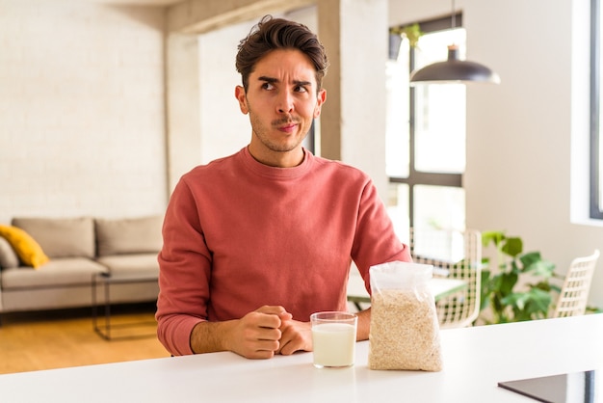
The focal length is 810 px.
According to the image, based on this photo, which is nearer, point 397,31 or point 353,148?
point 353,148

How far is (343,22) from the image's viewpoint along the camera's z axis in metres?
4.64

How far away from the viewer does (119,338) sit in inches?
230

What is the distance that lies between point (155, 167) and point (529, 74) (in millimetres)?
3750

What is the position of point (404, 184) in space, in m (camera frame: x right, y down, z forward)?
(0.88, -0.14, 6.91)

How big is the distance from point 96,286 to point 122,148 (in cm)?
157

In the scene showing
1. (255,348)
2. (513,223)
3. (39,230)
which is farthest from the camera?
(39,230)

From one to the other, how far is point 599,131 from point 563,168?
318mm

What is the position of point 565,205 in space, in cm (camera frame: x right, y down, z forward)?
(169, 3, 517)

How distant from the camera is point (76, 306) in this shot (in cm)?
647

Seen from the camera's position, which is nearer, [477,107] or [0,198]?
[477,107]

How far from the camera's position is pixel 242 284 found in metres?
1.73

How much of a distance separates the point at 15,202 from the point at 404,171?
339 cm

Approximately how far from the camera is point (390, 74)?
22.9ft

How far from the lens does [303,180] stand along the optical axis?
1.81 meters

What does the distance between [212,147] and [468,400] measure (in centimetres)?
690

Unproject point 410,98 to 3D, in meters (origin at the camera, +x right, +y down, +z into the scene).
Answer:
(0.91, -0.86, 6.76)

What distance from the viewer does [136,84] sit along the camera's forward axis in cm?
761

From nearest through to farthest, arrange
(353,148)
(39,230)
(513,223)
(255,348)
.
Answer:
(255,348)
(353,148)
(513,223)
(39,230)

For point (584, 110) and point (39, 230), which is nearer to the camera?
point (584, 110)

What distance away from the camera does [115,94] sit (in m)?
7.49

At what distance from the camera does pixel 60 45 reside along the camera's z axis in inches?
286

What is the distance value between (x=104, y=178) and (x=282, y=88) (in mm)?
6051
